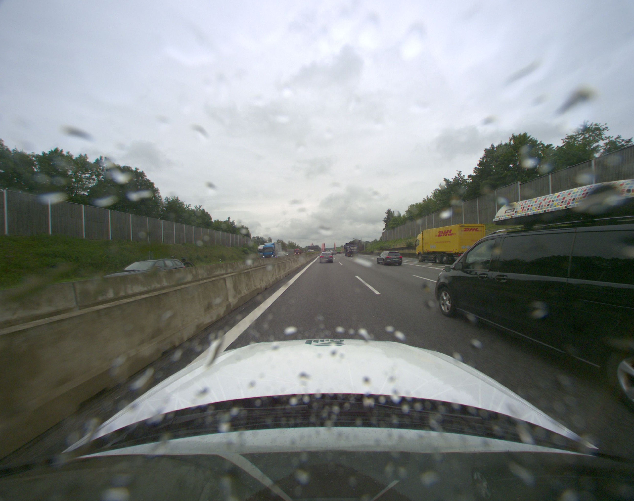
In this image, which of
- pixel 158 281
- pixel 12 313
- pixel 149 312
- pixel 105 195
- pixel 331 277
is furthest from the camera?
pixel 105 195

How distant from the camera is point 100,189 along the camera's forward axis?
35.9 meters

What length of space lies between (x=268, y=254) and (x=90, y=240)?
2962 cm

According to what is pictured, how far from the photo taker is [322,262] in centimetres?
2894

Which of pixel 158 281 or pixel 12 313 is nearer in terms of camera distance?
pixel 12 313

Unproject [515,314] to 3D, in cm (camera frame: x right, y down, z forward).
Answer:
(282, 94, 346)

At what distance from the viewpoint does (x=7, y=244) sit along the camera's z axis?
77.0 ft

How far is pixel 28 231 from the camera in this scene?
89.2ft

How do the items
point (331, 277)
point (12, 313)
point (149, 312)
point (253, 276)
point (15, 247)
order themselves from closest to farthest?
point (149, 312)
point (12, 313)
point (253, 276)
point (331, 277)
point (15, 247)

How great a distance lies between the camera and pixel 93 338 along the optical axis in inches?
103

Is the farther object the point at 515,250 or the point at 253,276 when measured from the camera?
the point at 253,276

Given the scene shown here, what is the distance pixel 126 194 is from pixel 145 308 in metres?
50.1

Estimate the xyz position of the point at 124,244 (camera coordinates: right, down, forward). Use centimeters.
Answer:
(-3129, -63, 3771)

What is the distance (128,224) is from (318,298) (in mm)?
47656

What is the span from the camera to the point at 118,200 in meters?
40.7

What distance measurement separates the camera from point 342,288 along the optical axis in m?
9.38

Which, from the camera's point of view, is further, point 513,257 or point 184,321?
point 184,321

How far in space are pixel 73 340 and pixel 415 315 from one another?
221 inches

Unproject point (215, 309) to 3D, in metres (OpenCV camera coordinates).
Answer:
(-2.35, 1.33, 5.27)

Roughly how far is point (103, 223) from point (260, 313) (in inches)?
1755

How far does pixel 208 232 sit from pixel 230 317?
234 ft

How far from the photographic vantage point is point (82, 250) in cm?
2916

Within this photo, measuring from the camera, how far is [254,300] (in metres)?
7.32
